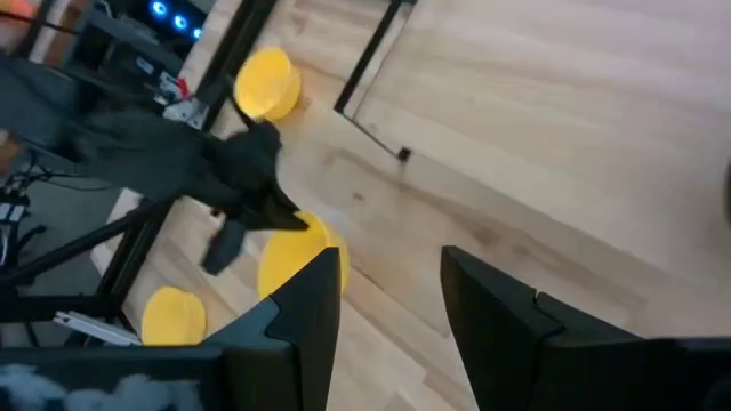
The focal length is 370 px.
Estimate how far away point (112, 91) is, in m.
0.32
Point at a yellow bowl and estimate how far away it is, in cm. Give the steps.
Pixel: (267, 85)
Opposite edges: (244, 111), (290, 64)
Apparent size = sqrt((290 - 244)^2 + (111 - 64)^2) = 66 px
True size ≈ 10.6 cm
Distance = focal length * true size / apparent size = 370 * 10.6 / 66 = 59.4 cm
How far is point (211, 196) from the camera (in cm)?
36.8
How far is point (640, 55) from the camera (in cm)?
24.7
